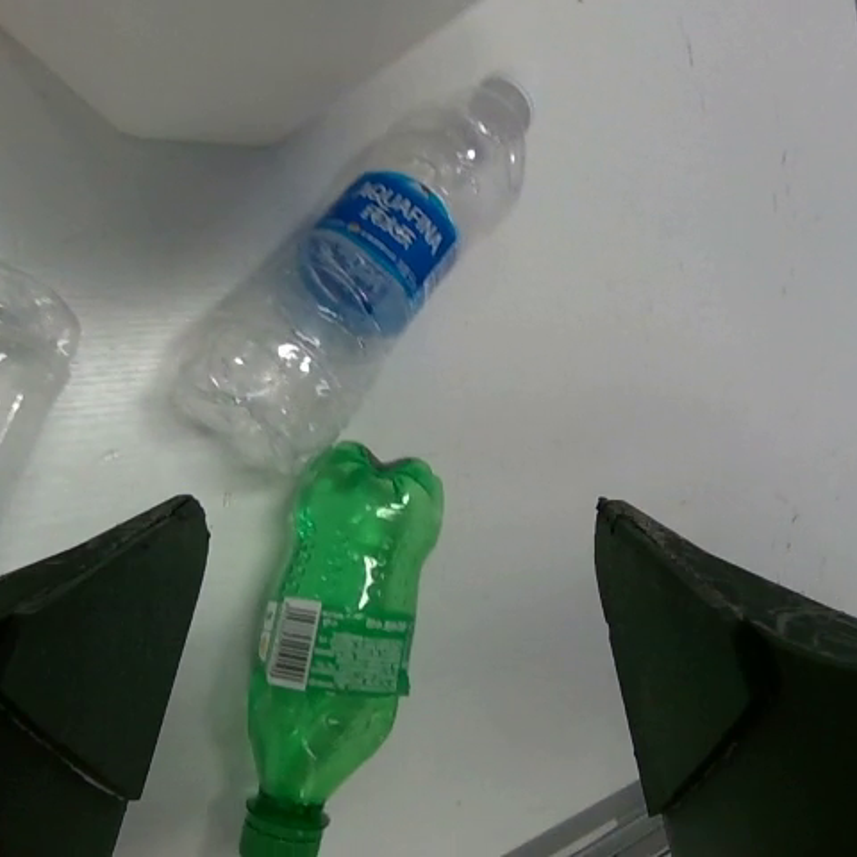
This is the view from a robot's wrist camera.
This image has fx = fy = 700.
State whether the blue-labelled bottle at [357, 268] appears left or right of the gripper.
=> Left
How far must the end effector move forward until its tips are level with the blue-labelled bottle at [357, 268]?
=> Approx. 14.3cm
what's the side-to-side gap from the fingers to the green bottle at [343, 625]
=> Left: 2.3cm
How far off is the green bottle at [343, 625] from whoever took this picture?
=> Approx. 25.4cm
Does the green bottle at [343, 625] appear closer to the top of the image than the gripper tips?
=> No
